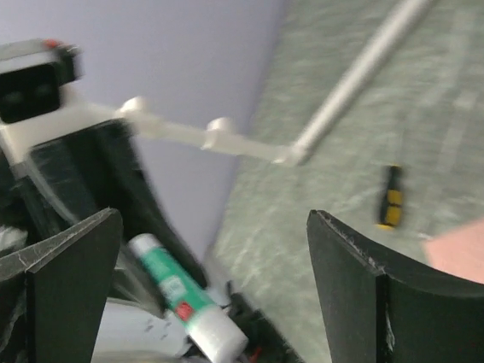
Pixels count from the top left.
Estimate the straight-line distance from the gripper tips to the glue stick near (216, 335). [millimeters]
It's 64mm.

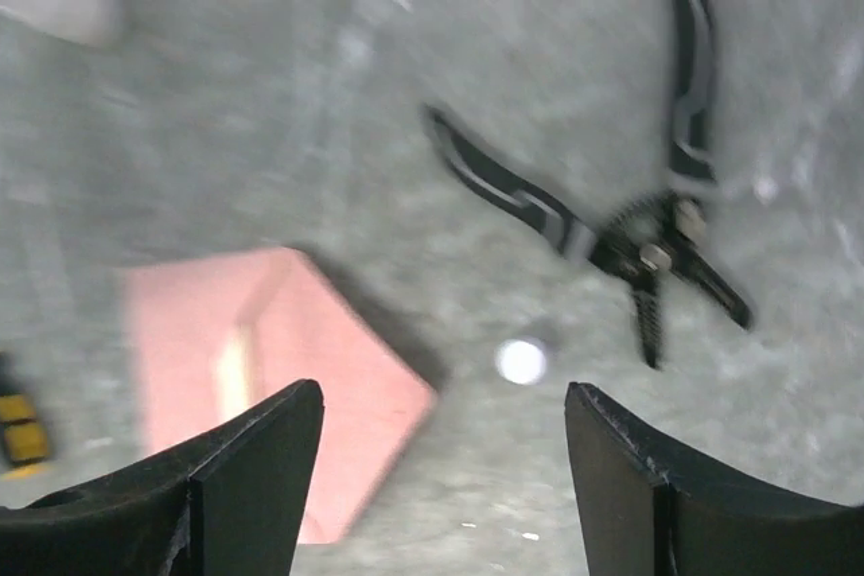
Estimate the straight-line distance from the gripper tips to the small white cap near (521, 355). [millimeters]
It's 118mm.

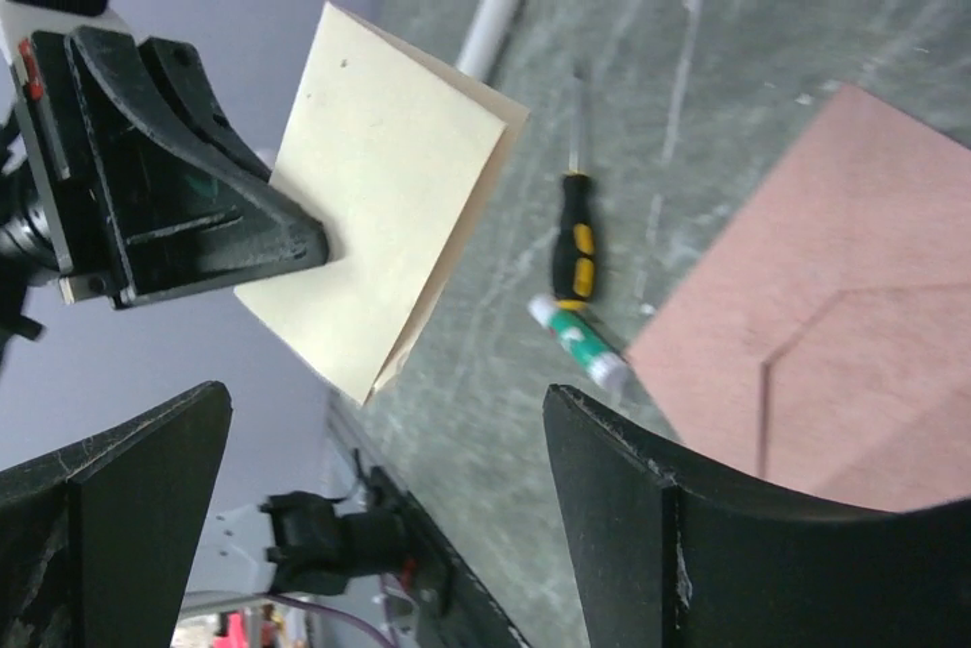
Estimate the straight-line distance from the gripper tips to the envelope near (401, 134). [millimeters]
It's 77mm.

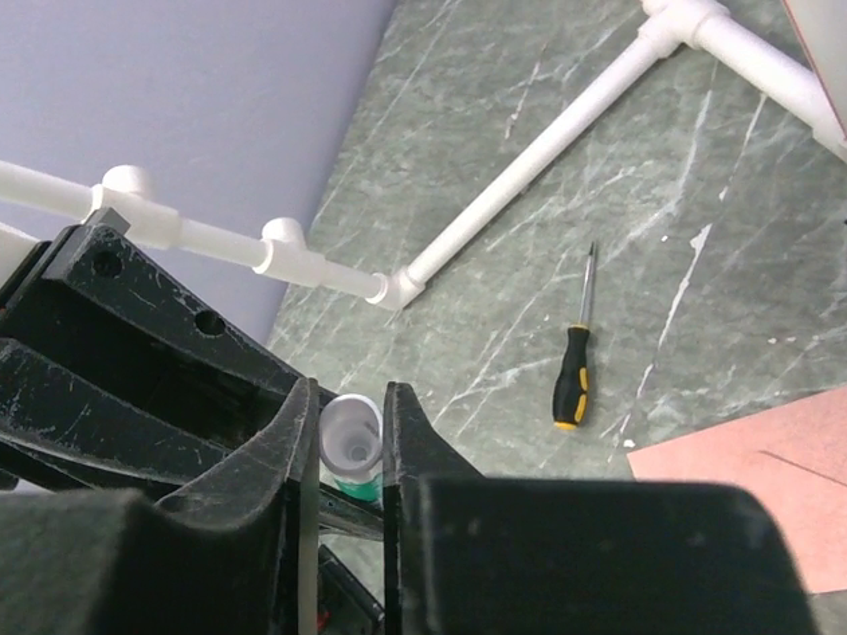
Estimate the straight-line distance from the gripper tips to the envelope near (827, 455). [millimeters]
It's 353mm.

